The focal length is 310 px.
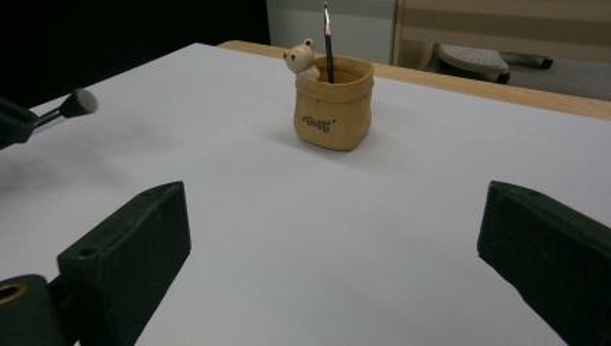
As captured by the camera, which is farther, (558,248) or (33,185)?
(33,185)

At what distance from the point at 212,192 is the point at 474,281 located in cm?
22.8

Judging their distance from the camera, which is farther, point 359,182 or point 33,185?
point 33,185

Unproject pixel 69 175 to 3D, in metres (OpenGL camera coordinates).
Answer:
(-0.256, -0.003, -0.339)

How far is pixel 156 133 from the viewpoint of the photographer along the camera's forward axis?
0.395 m

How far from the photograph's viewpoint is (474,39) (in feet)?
4.321

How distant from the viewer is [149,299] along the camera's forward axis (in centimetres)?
7.1

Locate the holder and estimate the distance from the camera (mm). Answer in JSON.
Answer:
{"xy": [335, 104], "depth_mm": 295}

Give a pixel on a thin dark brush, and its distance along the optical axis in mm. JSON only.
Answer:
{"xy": [327, 41], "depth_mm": 331}

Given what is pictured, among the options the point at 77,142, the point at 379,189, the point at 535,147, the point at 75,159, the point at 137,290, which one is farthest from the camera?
the point at 77,142

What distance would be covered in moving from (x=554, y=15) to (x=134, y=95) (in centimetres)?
140.9

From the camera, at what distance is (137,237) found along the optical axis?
6.6cm

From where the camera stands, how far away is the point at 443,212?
10.08 inches

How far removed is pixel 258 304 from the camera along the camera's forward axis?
209 mm

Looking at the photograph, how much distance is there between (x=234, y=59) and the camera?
1.895 feet

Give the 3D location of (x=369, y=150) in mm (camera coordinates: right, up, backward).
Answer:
(68, 23, -330)

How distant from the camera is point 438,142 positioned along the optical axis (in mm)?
332

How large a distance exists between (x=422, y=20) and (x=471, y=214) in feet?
4.560

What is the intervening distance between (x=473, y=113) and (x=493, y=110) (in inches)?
1.01
